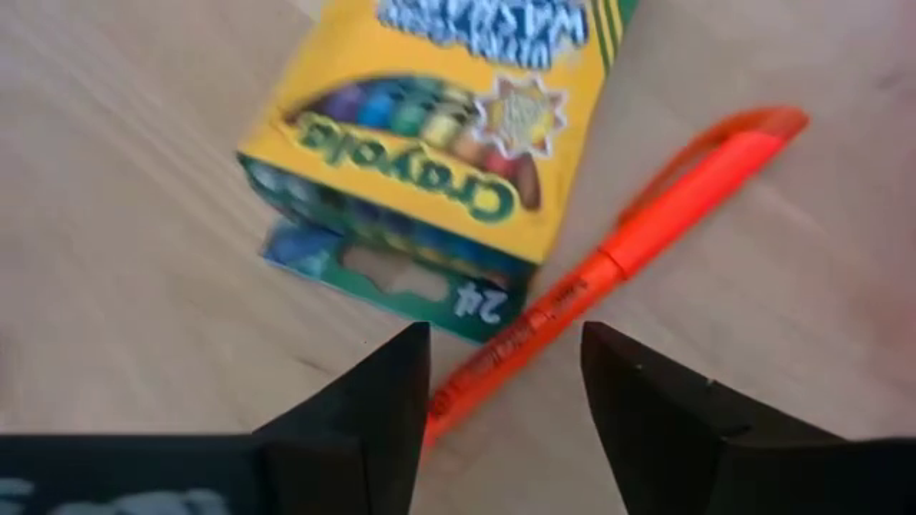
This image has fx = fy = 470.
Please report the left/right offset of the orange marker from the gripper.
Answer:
For the orange marker: 6 cm to the right.
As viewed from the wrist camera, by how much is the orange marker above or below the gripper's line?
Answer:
You need 4 cm up.
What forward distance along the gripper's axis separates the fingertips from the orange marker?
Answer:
Approx. 3 cm.
